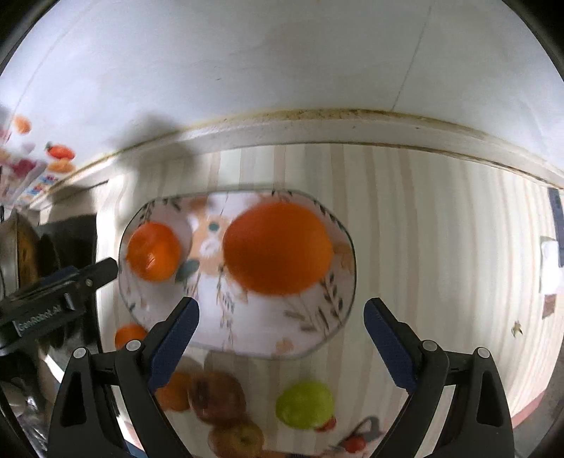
Pixel (x=305, y=136) is at a depth of 22.1 cm.
The depth of pixel (x=213, y=292) is 22.2 cm.
In this photo, of pixel (x=228, y=161) and pixel (x=298, y=129), the more distant one is pixel (x=228, y=161).
